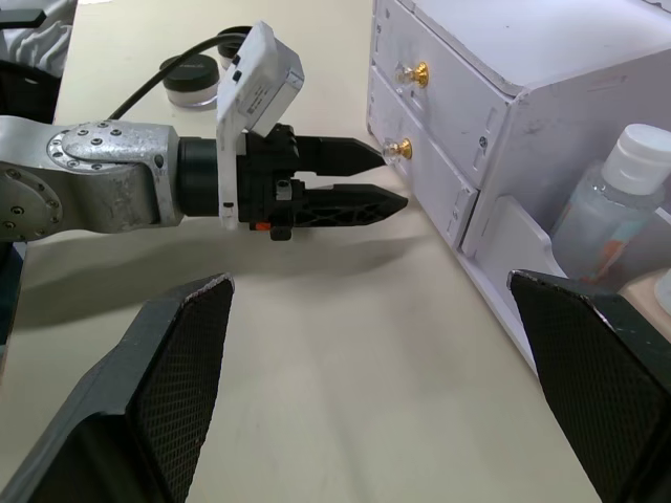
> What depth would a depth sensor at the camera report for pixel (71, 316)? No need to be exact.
23 cm
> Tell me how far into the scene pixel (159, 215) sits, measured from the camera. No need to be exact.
23 cm
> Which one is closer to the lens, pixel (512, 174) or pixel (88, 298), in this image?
Pixel (512, 174)
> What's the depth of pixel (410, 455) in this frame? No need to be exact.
19 cm
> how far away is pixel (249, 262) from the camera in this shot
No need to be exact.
26 cm
